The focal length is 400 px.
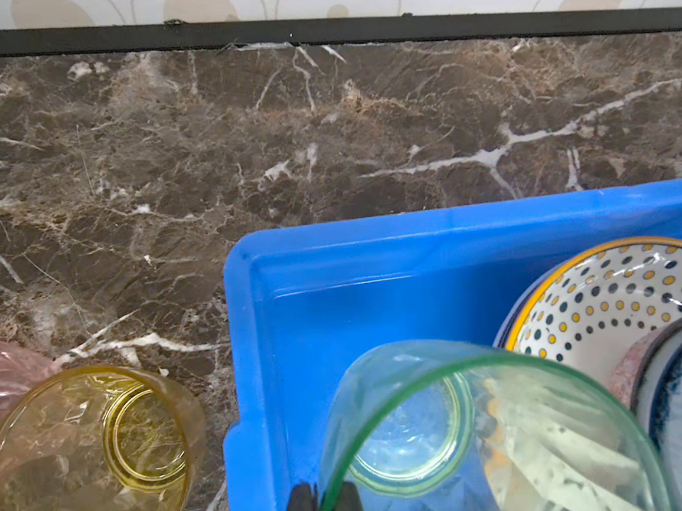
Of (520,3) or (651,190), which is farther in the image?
(520,3)

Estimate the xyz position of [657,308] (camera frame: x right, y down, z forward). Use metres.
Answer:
(0.200, 0.033, 0.262)

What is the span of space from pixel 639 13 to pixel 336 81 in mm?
286

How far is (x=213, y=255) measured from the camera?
27.2 cm

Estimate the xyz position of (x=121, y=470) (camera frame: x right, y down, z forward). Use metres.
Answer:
(-0.136, 0.124, 0.230)

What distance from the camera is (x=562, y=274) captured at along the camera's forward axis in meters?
0.23

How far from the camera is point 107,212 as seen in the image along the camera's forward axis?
0.880 ft

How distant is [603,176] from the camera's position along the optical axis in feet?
1.06

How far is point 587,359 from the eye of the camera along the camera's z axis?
0.25 m

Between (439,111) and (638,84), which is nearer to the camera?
(439,111)

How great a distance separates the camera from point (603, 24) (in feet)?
1.20

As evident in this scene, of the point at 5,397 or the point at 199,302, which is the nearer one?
the point at 5,397

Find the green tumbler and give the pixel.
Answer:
(495, 482)

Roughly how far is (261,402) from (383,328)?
0.403 ft

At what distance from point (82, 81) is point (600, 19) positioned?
1.391ft

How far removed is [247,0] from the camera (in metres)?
0.32

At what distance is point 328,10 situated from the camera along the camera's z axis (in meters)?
0.34

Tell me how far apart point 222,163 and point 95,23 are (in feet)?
0.52
